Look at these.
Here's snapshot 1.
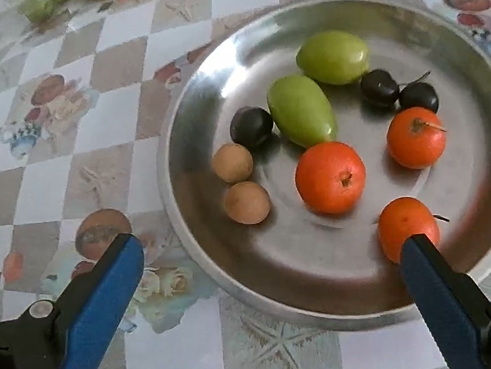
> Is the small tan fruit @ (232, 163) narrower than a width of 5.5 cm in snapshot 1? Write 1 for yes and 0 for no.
1
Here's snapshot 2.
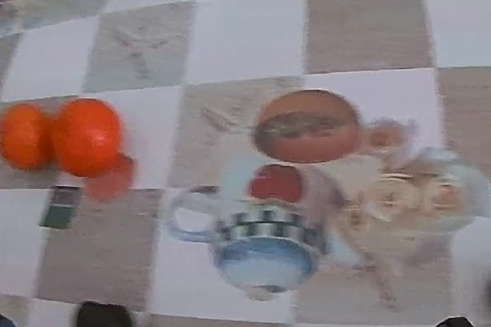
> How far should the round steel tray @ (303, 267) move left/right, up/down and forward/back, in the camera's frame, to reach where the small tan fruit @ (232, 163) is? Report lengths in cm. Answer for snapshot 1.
Left by 4.2 cm, then up by 5.8 cm, then forward by 2.3 cm.
